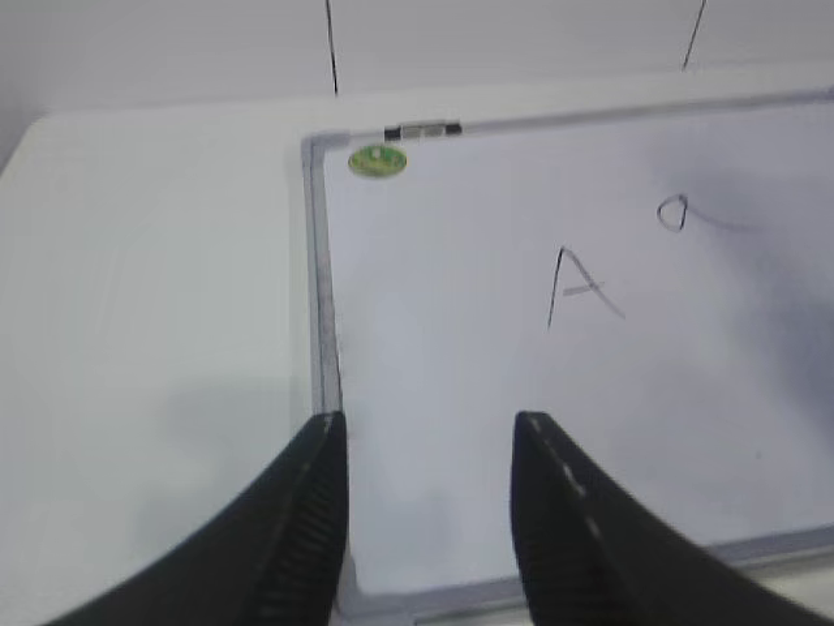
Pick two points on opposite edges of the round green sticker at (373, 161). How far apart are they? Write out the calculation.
Actual span: about 5.4 cm
Edge pixels: (349, 161), (407, 161)
Span in the image = 407 - 349 = 58 px
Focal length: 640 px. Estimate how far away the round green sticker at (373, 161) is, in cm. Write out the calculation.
Distance = focal length * actual span / span in the image = 640 * 5.4 / 58 = 59.6 cm
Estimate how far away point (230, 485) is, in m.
0.371
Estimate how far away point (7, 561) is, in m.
0.340
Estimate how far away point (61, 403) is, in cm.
41.3
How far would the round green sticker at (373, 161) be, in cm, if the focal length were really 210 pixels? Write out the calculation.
Distance = focal length * actual span / span in the image = 210 * 5.4 / 58 = 19.6 cm
